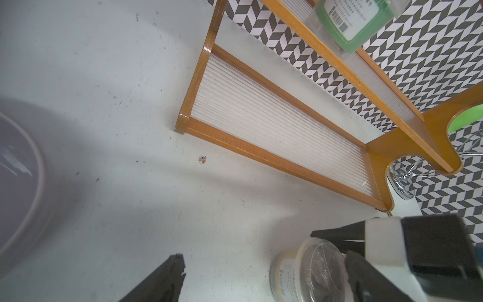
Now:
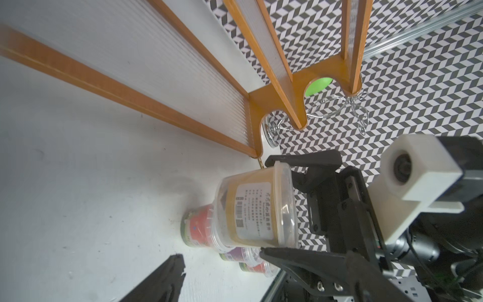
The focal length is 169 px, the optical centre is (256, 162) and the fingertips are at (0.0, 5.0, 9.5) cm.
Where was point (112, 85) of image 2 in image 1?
[268, 155]
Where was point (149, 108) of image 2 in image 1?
[289, 168]
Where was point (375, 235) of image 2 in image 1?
out of view
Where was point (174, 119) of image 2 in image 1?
[307, 175]
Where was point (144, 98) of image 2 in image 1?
[285, 161]
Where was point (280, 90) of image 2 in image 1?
[412, 132]
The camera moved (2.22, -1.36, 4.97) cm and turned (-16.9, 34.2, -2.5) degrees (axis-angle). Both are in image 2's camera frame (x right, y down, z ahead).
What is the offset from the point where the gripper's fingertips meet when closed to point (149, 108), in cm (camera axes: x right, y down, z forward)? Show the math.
Match in image 1: (289, 168)
Lens distortion: small
Without the rotation = (289, 168) rotated by (16.9, -34.2, 2.5) degrees = (183, 113)
Shift in x = 183 - 149 = 34 px
Pixels from centre = 183 - 256 = -73 px
Depth = (focal length · move right - pixels from centre · move ahead) / shift = (169 · 2.22 - (-73) · 4.97) / 34 = (375.18 - (-362.81)) / 34 = 737.99 / 34 = 21.7 cm
Right of the camera ≈ -13.8 cm
Down from the camera ≈ -6.4 cm
Offset = (right, down, depth) - fingertips = (-13.8, -6.4, 21.7) - (0.0, 5.0, 9.5) = (-13.8, -11.4, 12.2) cm
Would closing now pinch that exact spot? no
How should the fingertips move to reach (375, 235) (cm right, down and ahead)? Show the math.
Match in image 1: out of view, so can't triangulate
Depth ≈ 14.7 cm
Right of the camera ≈ 10.3 cm
Down from the camera ≈ 5.9 cm
Offset = (right, down, depth) - fingertips = (10.3, 5.9, 14.7) - (0.0, 5.0, 9.5) = (10.3, 0.9, 5.2) cm
Would closing now pinch that exact spot? no
